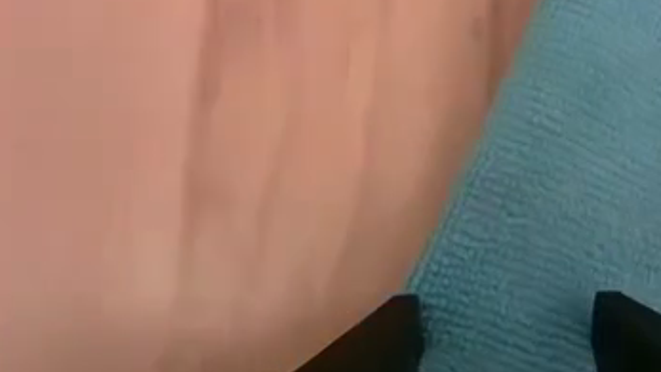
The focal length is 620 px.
Estimate depth: the point at x=103, y=166. [centimeters]
11.5 cm from the camera.
From the camera's point of view, is the point at x=301, y=128 or the point at x=614, y=315 farther away?
The point at x=301, y=128 is deeper.
What depth does the camera see the point at x=490, y=126 at in centimeters?
I'd estimate 11.2 cm.
Estimate the distance from the camera to the point at x=347, y=16. [centimeters]
It's 11.8 cm away.
Let me check the distance from the point at x=444, y=298 to the point at x=490, y=126. [centimeters]
I'd say 3.3 cm.
How far is it from the point at x=559, y=237 over to the point at x=614, y=315 in centimeters?
Looks like 2.3 cm.
Tell me how far it is between the point at x=347, y=16 and the point at x=103, y=166. [centimeters]
Roughly 5.1 cm.
Estimate the camera's range to the point at x=444, y=298. [centimeters]
The camera is 10.7 cm from the point at x=444, y=298.
